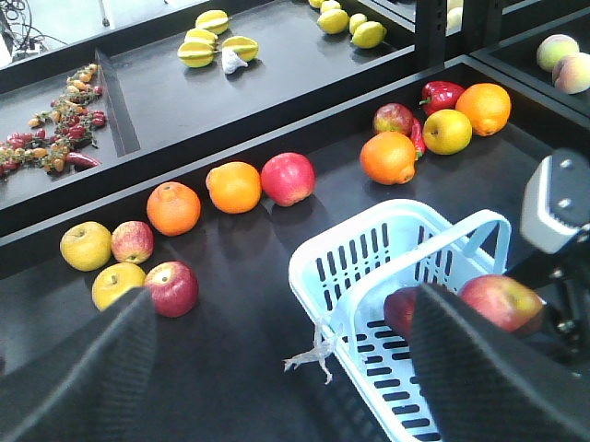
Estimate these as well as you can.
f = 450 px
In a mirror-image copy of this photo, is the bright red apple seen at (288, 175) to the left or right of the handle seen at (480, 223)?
right

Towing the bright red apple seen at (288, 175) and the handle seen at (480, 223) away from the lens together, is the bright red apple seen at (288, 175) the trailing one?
no

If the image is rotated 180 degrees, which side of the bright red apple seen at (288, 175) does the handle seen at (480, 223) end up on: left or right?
left

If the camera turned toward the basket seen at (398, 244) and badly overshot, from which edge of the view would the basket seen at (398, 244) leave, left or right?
left

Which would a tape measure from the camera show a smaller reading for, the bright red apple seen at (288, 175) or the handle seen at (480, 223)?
the handle

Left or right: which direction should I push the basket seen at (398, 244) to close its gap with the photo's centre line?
left

